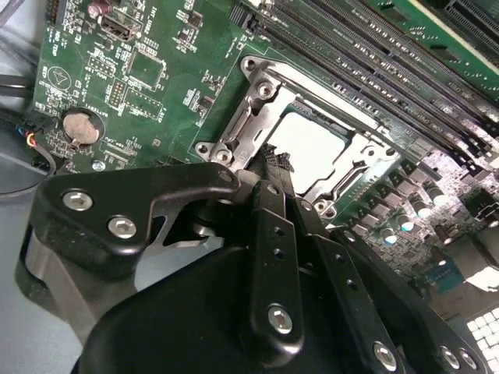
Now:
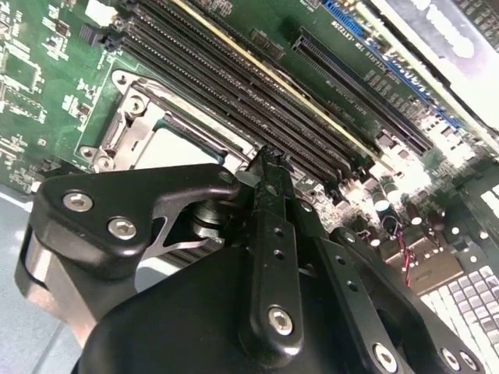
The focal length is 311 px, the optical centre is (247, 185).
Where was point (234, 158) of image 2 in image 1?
[362, 137]
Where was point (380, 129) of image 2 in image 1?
out of view
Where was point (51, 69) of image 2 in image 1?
[177, 64]
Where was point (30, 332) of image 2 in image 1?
hidden
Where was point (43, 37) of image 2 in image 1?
[174, 31]
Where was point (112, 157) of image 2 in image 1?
[232, 149]
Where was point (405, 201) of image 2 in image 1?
out of view
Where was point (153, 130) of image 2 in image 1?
[281, 116]
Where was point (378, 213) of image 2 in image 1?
out of view
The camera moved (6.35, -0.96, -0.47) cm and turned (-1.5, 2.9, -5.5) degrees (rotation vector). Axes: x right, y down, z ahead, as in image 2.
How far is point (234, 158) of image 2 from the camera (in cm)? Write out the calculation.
Same point in image 1: (362, 137)
Lens distortion: small
With the camera's turn undone = (362, 137) rotated by (1.5, -2.9, 5.5) degrees = (349, 140)
Parallax in x = 349 - 234 = 115 px
Pixels from centre = 349 - 247 = 102 px
Depth = (focal length × move right - pixels from centre × move ahead) / parallax = (311 × 6.35 - 102 × (-0.47)) / 115 = (1974.85 - (-47.94)) / 115 = 2022.79 / 115 = 17.6 cm
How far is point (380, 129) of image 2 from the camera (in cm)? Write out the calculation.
Same point in image 1: out of view, so can't triangulate
Estimated depth ≈ 16.4 cm
